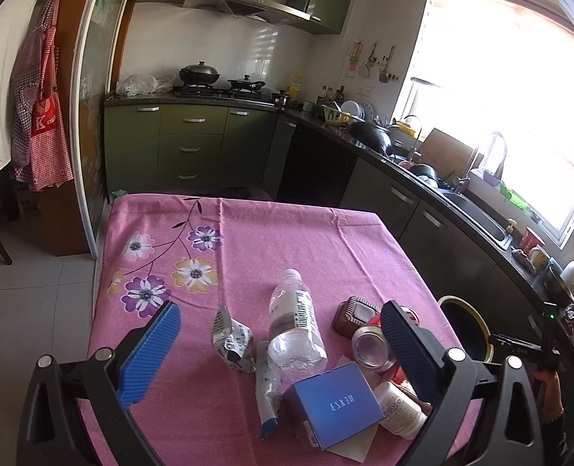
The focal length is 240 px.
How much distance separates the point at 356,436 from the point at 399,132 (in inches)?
65.81

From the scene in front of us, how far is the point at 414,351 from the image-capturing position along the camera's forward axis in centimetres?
7.4

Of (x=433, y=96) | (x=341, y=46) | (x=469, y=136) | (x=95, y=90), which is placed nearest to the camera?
(x=95, y=90)

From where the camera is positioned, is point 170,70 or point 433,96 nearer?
point 433,96

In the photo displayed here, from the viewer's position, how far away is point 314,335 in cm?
22.3

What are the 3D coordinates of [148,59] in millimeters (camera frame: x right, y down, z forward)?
(-1078, -1385, 1313)

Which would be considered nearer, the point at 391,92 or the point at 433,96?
the point at 433,96

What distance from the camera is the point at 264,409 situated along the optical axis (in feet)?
0.631

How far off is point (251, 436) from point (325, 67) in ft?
7.926

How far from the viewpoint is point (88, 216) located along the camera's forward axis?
0.946 m

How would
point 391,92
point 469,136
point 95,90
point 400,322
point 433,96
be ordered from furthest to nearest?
point 391,92
point 433,96
point 469,136
point 95,90
point 400,322

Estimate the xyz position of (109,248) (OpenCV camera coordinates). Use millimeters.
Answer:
(-310, 26, 343)

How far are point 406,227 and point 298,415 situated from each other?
92.2 centimetres

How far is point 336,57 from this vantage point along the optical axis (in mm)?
1712

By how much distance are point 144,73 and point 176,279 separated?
6.398ft

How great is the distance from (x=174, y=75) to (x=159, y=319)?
2120 millimetres

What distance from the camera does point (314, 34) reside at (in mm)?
1775

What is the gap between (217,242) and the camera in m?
0.415

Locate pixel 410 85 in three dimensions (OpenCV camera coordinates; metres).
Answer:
(0.898, -1.063, 1.342)

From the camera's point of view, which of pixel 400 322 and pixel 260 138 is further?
pixel 260 138

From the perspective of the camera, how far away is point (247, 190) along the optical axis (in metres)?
1.975

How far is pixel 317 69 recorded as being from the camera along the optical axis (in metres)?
1.895

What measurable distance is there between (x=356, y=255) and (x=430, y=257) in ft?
1.833
